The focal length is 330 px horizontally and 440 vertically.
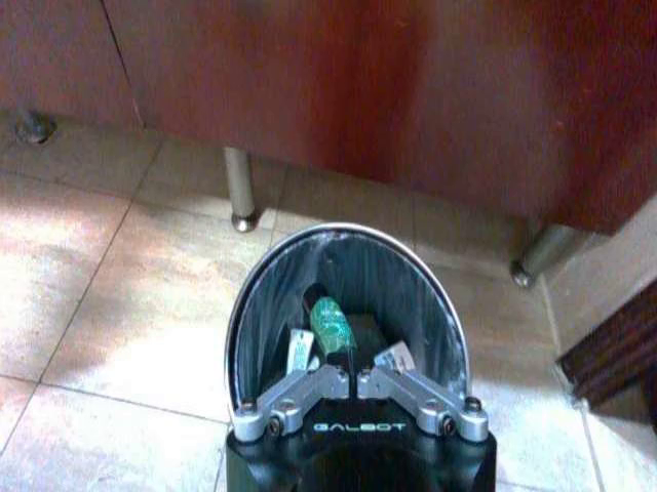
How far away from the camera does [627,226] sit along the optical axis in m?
0.518

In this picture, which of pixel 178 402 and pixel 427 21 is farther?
pixel 178 402

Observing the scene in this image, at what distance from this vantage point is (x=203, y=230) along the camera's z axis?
66.6 cm

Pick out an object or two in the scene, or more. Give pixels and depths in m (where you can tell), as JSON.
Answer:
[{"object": "dark cabinet", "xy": [340, 83], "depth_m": 0.431}, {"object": "tiny green bottle", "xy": [331, 324]}, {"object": "trash bin", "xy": [340, 233]}, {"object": "floor tiles", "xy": [112, 277], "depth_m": 0.599}]

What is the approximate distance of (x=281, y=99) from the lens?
0.453m

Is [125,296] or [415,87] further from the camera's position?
[125,296]

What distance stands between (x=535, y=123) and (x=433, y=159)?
130mm

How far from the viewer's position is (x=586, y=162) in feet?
1.508

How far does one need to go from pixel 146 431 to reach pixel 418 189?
49.3 cm

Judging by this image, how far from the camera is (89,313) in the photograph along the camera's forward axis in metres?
0.565

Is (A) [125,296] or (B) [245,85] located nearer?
(B) [245,85]

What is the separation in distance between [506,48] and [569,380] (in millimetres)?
454

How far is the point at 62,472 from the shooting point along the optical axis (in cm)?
46.2

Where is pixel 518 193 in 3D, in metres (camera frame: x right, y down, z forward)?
(0.281, -0.067, 0.503)

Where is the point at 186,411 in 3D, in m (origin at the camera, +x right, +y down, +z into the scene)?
(-0.224, 0.183, 0.514)

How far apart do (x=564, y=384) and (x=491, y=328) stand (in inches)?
5.35

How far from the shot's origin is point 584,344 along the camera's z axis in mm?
557

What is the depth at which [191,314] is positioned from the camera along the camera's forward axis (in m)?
0.586
